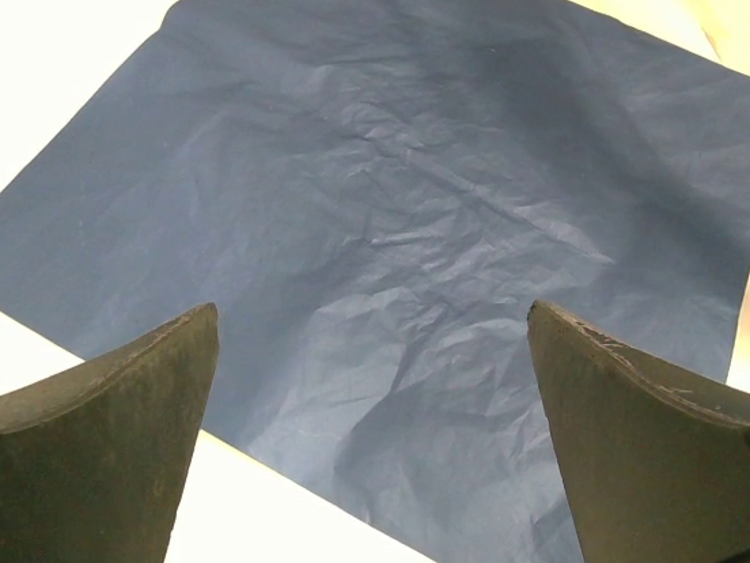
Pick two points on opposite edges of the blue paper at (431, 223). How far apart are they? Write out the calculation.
Actual span ≈ 50.3 cm
Opposite edges: (135, 52), (660, 355)
Apparent span = √((660 - 135)² + (355 - 52)²) = 606 px
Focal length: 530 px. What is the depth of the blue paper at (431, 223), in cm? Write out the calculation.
Depth = focal length × actual span / apparent span = 530 × 50.3 / 606 = 44.0 cm
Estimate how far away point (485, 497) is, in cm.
35.2
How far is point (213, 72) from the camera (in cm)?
46.2
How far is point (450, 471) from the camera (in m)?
0.355
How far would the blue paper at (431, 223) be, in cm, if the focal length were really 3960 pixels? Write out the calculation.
Depth = focal length × actual span / apparent span = 3960 × 50.3 / 606 = 328.7 cm
